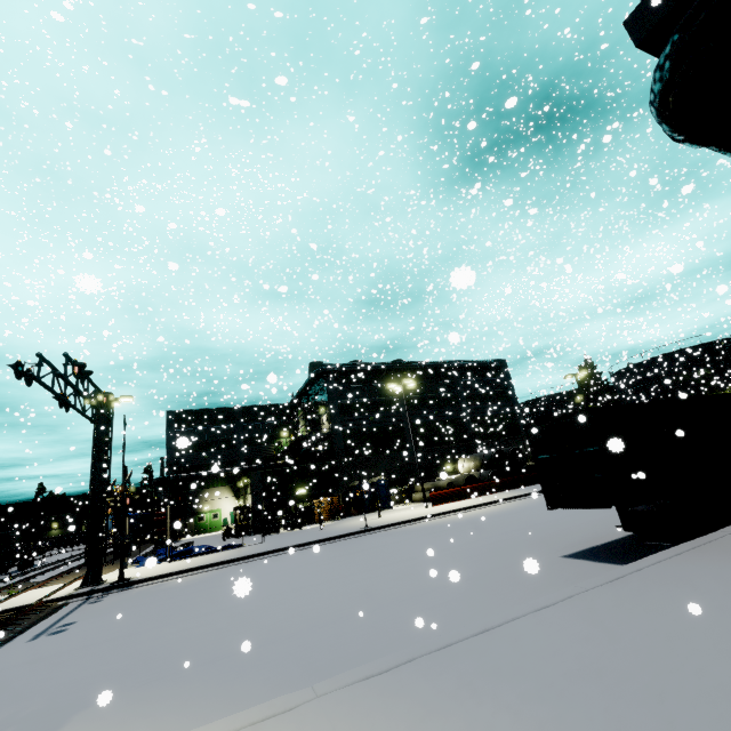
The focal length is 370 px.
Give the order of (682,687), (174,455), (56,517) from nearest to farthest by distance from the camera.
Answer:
1. (682,687)
2. (174,455)
3. (56,517)

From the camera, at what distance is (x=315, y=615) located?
28.0ft

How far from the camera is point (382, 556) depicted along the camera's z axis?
13852 mm

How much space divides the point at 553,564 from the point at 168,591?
13.8 meters

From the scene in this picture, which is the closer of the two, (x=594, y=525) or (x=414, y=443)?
(x=594, y=525)

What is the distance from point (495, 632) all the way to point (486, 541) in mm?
8597

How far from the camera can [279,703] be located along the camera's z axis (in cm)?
453

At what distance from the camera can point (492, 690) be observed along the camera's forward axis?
4.12 meters

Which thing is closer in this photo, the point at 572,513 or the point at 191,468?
the point at 572,513

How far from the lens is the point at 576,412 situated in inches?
371

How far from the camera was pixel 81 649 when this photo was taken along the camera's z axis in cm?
891

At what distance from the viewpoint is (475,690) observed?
4.18 m

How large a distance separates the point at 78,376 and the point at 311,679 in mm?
14801

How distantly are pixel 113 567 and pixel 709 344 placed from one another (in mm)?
63826

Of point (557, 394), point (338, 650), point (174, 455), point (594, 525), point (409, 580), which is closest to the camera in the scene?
point (338, 650)

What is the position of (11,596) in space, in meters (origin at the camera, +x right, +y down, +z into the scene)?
(-16.67, 10.91, 17.23)

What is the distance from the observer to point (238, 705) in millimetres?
5234

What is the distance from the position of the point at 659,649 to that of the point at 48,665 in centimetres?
1178

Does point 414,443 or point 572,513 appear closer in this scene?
point 572,513

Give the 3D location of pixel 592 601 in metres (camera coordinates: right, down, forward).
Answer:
(3.77, 3.92, 6.07)

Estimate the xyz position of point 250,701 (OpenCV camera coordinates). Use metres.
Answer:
(-1.66, 4.85, 5.27)

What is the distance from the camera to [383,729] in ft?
12.4

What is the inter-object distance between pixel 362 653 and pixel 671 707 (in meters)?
4.34
